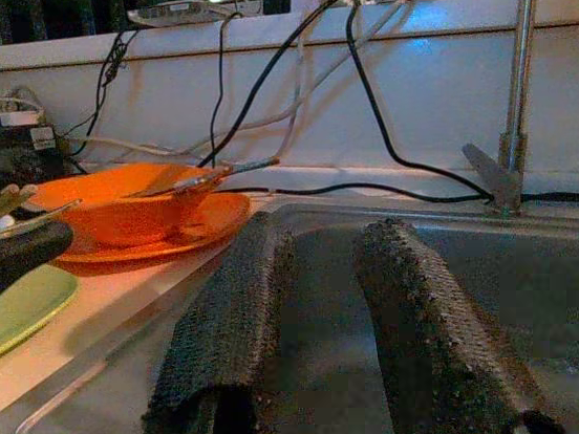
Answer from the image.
Input: Check if the orange plate at column 209, row 218 is closer to camera than point column 399, row 433.
(1) Yes
(2) No
Output: (2) No
Input: Distance from camera to point column 127, row 7: does it exceed 90 cm?
(1) No
(2) Yes
Output: (1) No
Input: What's the camera depth reading for point column 144, row 256?
(1) 68 cm
(2) 37 cm
Output: (2) 37 cm
